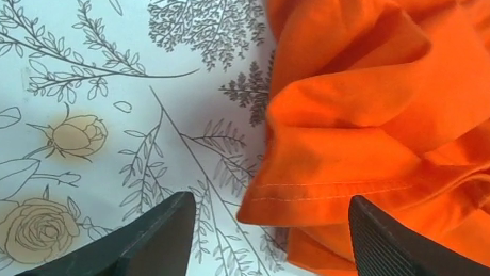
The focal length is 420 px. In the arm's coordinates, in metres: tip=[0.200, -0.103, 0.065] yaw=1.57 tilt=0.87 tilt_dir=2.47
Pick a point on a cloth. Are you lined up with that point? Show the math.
Cloth: pixel (378, 96)
Where the gripper would land if it went straight down: (259, 200)
Error right in the image ≈ 0.053 m
Error up in the image ≈ 0.036 m
Image right, in the arm's axes = (cos(yaw), sin(yaw)) = (cos(1.57), sin(1.57)) = (0.001, 1.000)
Image up, in the arm's axes = (-sin(yaw), cos(yaw)) = (-1.000, 0.001)
Move = error right * image right + error up * image up = 0.053 * (0.001, 1.000) + 0.036 * (-1.000, 0.001) = (-0.036, 0.053) m
Goal = tip + move = (0.200, -0.103) + (-0.036, 0.053) = (0.164, -0.050) m
Length of the move = sqrt((-0.036)^2 + 0.053^2) = 0.064 m
Lined up (within 0.02 m)? 0.064 >= 0.02, so no
